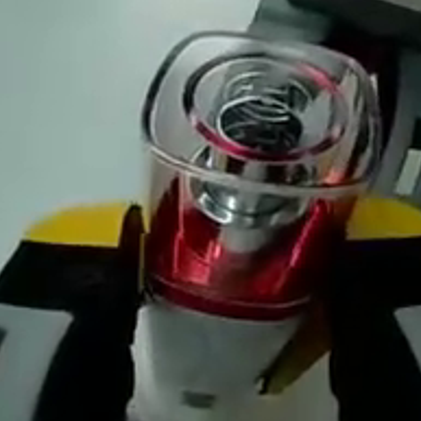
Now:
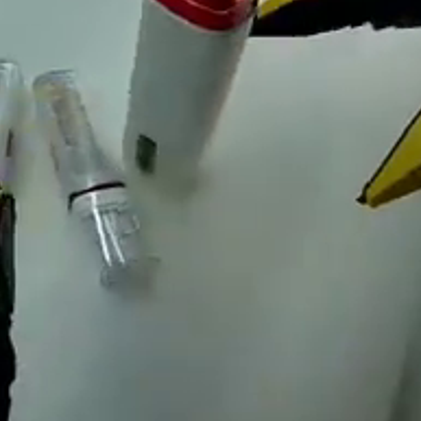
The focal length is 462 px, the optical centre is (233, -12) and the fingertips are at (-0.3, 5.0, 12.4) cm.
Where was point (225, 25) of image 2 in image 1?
[281, 313]
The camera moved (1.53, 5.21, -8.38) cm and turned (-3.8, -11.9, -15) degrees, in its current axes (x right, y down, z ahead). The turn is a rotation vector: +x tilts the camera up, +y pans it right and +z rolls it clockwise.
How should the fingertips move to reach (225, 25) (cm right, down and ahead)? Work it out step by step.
Match in image 1: (281, 313)
Lens distortion: too large to triangulate
Depth by eye ~ 17.1 cm
Right of the camera = (x - centre x) * depth / focal length = (225 - 233) * 17.1 / 462 = -0.3 cm
Down from the camera = (y - centre y) * depth / focal length = (25 - (-12)) * 17.1 / 462 = 1.4 cm
Offset = (right, down, depth) - fingertips = (-0.3, 1.4, 17.1) - (-0.3, 5.0, 12.4) = (0.0, -3.6, 4.7) cm
Between the fingers? no
